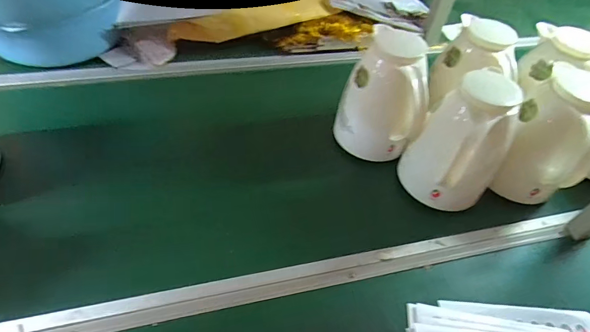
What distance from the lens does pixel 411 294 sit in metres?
0.53

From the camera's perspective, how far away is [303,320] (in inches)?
19.36

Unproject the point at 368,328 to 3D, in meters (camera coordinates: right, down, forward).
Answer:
(0.102, 0.223, 0.502)

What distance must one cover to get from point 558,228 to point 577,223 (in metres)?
0.03

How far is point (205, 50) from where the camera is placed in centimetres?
86.5

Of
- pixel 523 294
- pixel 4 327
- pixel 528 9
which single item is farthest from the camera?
pixel 528 9

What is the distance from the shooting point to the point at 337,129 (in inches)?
28.01

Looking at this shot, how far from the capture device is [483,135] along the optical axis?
0.50m

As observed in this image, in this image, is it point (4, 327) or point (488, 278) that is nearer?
point (4, 327)

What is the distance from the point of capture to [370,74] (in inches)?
23.64

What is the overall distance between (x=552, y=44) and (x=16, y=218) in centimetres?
99.4

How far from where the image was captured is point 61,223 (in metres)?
0.68

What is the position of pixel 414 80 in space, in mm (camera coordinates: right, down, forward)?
(184, -132, 563)

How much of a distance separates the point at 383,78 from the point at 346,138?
0.14 metres

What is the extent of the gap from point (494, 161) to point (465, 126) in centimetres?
10.2

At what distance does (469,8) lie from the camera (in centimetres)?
122.2

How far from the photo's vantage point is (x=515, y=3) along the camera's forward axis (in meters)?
1.15

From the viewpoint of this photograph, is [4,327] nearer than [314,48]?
Yes

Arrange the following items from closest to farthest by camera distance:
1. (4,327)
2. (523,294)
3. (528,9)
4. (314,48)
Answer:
(4,327)
(523,294)
(314,48)
(528,9)

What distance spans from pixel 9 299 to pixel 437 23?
41.95 inches

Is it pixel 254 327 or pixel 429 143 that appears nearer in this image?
pixel 254 327

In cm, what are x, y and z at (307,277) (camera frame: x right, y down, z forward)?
(1.9, 16.7, 54.5)

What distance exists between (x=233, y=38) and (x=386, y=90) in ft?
1.45
